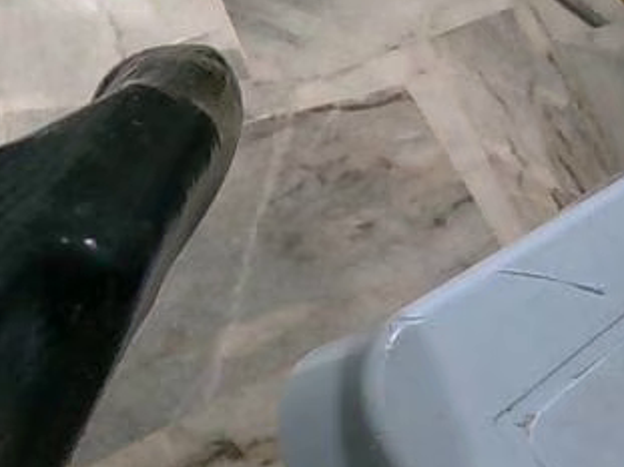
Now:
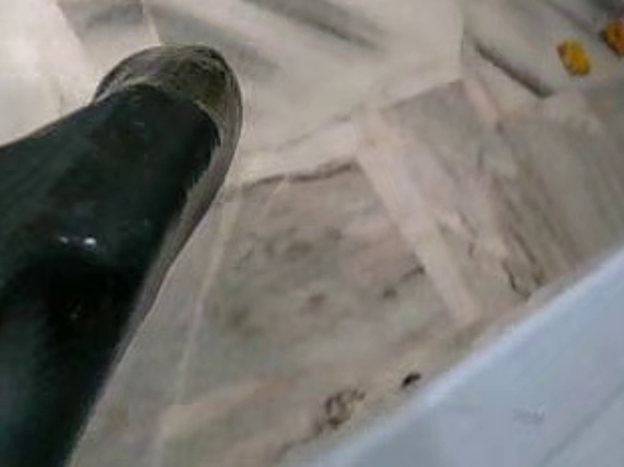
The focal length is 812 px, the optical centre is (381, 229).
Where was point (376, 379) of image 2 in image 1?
hidden
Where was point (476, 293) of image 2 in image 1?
[525, 223]
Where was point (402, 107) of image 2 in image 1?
[452, 36]
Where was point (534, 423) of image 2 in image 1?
[594, 292]
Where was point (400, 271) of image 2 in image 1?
[449, 200]
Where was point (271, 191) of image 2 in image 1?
[323, 119]
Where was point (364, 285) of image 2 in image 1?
[413, 213]
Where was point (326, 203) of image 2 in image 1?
[376, 132]
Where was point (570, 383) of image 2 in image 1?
out of view
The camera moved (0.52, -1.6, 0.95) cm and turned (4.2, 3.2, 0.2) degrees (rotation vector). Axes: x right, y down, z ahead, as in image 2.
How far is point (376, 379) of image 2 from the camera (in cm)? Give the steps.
In image 1: hidden, so can't triangulate
Depth ≈ 106.4 cm
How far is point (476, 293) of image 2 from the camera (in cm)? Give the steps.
In image 1: (525, 223)
Lens distortion: small
Corrected for the turn = (525, 223) rotated by (-4.2, -3.2, -0.2) degrees = (479, 282)
Parallax in y = 282 - 293 = -11 px
Pixels from centre = 282 - 229 = 53 px
Depth = (focal length * move down - pixels from centre * move ahead) / parallax = (812 * (-1.6) - 53 * 0.95) / (-11) = (-1299.2 - 50.35) / (-11) = -1349.55 / (-11) = 122.7 cm
